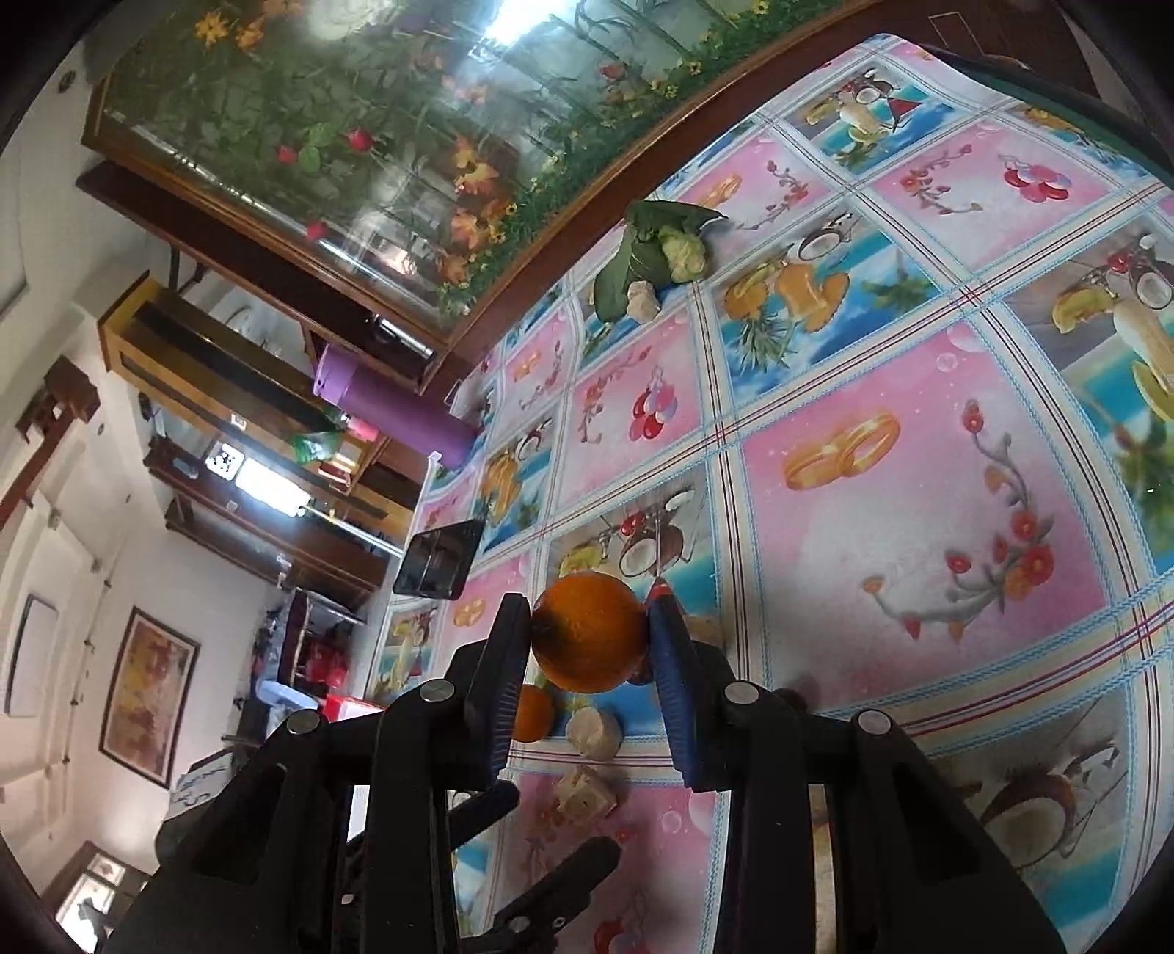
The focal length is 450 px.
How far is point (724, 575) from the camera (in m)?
0.180
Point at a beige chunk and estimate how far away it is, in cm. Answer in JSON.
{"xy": [593, 730], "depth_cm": 17.6}
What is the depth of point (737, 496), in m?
0.194
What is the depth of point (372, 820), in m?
0.045
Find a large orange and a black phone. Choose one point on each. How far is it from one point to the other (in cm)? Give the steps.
Large orange: pixel (588, 627), depth ≈ 11.5 cm
Black phone: pixel (438, 558), depth ≈ 42.4 cm
Offset in the image plane ≈ 14.7 cm
Depth offset = 42.4 - 11.5 = 30.9 cm
Total distance = √(offset in the image plane² + depth offset²) = √(14.7² + 30.9²) = 34.2 cm
